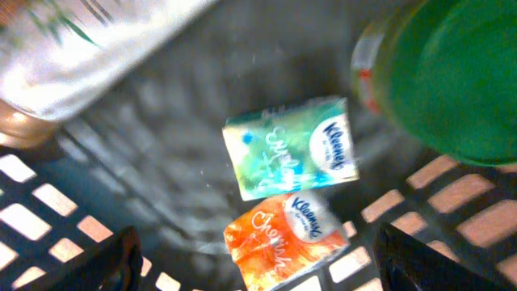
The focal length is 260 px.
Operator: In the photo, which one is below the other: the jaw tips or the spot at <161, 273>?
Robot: the spot at <161, 273>
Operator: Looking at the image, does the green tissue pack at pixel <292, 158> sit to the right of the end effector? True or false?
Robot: true
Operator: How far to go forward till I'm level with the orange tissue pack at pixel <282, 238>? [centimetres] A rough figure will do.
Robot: 6 centimetres
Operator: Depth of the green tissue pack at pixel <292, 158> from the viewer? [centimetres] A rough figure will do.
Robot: 16 centimetres
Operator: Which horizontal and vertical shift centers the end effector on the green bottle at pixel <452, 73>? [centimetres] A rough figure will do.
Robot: right by 6 centimetres, up by 6 centimetres
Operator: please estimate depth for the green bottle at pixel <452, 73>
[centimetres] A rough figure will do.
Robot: 8 centimetres
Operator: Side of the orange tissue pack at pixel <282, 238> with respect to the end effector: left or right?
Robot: right
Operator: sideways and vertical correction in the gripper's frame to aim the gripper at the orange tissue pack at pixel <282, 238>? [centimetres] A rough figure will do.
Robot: right by 2 centimetres, down by 6 centimetres
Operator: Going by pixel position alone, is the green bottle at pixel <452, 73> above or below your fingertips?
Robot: above
